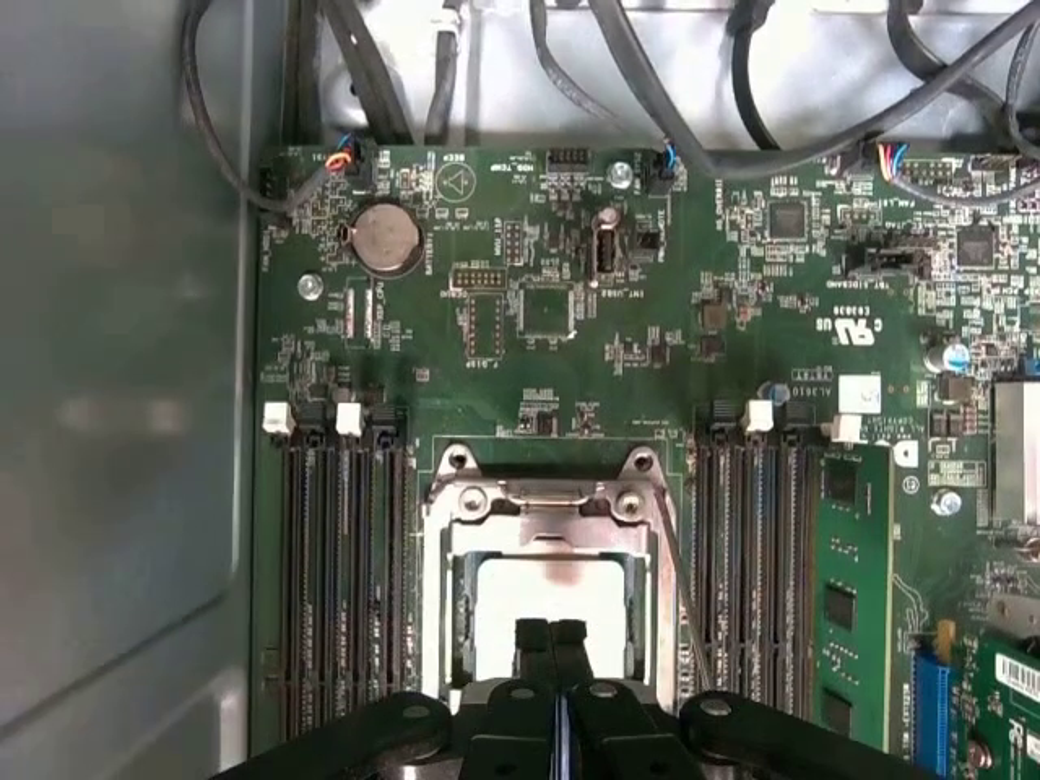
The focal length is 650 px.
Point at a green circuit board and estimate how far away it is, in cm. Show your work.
Pixel: (818, 288)
Edge pixels: (258, 447), (991, 456)
Size in pixels = sqrt((991 - 258)^2 + (456 - 447)^2) = 733 px
True size: about 22.3 cm
Distance from the camera = focal length * true size / size in pixels = 650 * 22.3 / 733 = 19.8 cm
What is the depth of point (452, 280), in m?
0.197
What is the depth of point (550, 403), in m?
0.196
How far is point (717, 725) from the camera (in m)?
0.102
